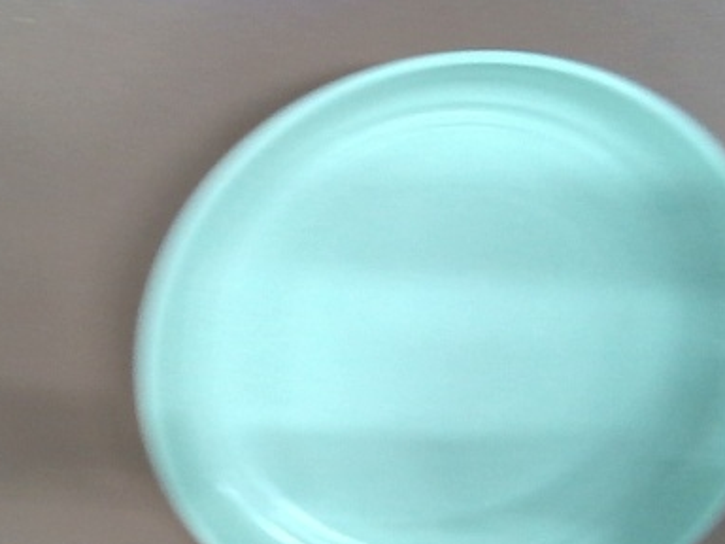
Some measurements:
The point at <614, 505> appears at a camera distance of 0.258m.
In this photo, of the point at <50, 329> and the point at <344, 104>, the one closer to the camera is the point at <344, 104>.
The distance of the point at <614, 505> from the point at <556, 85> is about 0.147m.
